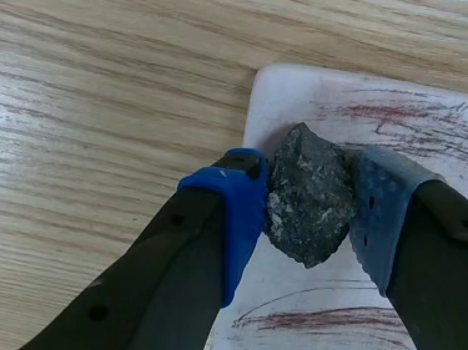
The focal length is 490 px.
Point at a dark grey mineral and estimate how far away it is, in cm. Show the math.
Location: (311, 211)
Endpoints: (271, 173), (348, 223)
Apparent span = √((348 - 271)² + (223 - 173)²) = 92 px
Real span ≈ 2.4 cm
Distance = focal length × real span / apparent span = 490 × 2.4 / 92 = 12.8 cm
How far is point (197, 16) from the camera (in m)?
0.122
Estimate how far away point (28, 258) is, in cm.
15.5
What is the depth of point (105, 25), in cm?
12.4
